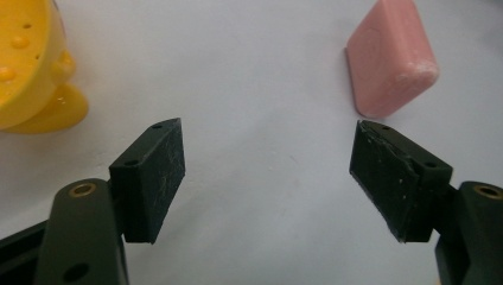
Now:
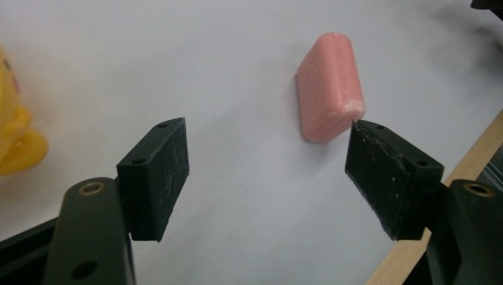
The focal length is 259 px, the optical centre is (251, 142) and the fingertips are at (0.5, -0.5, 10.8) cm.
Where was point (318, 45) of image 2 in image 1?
[377, 8]
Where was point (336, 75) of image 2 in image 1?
[403, 35]
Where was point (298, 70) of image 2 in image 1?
[348, 43]
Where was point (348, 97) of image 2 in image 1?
[419, 58]
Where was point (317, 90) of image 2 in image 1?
[378, 55]
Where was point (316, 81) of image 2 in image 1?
[376, 46]
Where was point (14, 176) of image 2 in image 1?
[53, 134]
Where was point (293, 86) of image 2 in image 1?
[343, 59]
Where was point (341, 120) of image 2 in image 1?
[411, 83]
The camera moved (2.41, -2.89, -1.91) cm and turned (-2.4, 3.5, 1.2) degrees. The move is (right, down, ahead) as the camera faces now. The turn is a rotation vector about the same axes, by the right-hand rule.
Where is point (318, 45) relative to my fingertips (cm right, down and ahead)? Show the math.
Match in image 1: (377, 8)
Lens distortion: small
Without the rotation = (377, 8) rotated by (2.4, -3.5, -1.2) degrees = (358, -5)
Disparity in y = -5 - 45 = -50 px
Pixels from centre = -5 - 142 = -147 px
Depth = (focal length * move down - pixels from centre * move ahead) / disparity = (259 * (-2.89) - (-147) * (-1.91)) / (-50) = (-748.51 - 280.77) / (-50) = -1029.28 / (-50) = 20.6 cm
Right of the camera = (x - centre x) * depth / focal length = (318 - 251) * 20.6 / 259 = 5.3 cm
Down from the camera = (y - centre y) * depth / focal length = (45 - 142) * 20.6 / 259 = -7.7 cm
Offset = (right, down, depth) - fingertips = (5.3, -7.7, 20.6) - (0.5, -0.5, 10.8) = (4.8, -7.2, 9.8) cm
Would closing now pinch that exact spot? no
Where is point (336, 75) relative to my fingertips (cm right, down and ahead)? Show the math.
Match in image 1: (403, 35)
Lens distortion: small
Without the rotation = (403, 35) rotated by (2.4, -3.5, -1.2) degrees = (383, 23)
Disparity in y = 23 - 75 = -52 px
Pixels from centre = 23 - 142 = -119 px
Depth = (focal length * move down - pixels from centre * move ahead) / disparity = (259 * (-2.89) - (-119) * (-1.91)) / (-52) = (-748.51 - 227.29) / (-52) = -975.8 / (-52) = 18.8 cm
Right of the camera = (x - centre x) * depth / focal length = (336 - 251) * 18.8 / 259 = 6.2 cm
Down from the camera = (y - centre y) * depth / focal length = (75 - 142) * 18.8 / 259 = -4.9 cm
Offset = (right, down, depth) - fingertips = (6.2, -4.9, 18.8) - (0.5, -0.5, 10.8) = (5.7, -4.4, 8.0) cm
Would closing now pinch that exact spot? no
